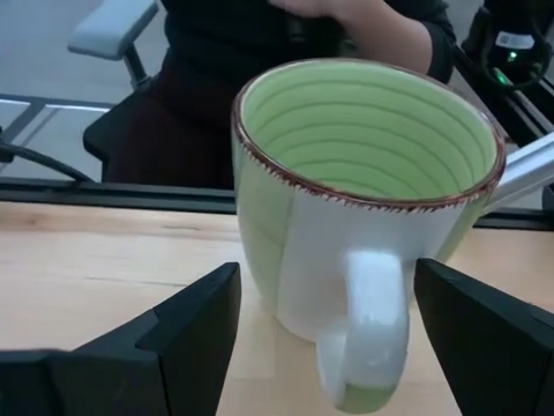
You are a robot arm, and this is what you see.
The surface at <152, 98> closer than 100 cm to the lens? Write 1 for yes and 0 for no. 1
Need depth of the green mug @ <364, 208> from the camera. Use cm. Approximately 10.2 cm.
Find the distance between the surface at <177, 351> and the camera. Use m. That's 0.064 m.
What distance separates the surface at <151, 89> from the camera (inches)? 29.7 in, roughly.
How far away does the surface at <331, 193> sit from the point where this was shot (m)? Roughly 0.101 m from the viewpoint.
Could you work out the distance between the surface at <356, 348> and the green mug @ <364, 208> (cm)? Roughly 3.7 cm in a straight line.
